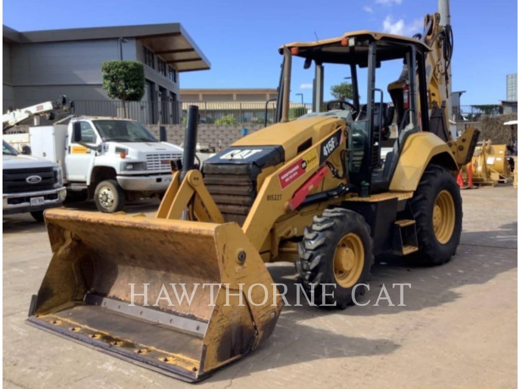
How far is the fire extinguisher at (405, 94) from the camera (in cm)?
656.2
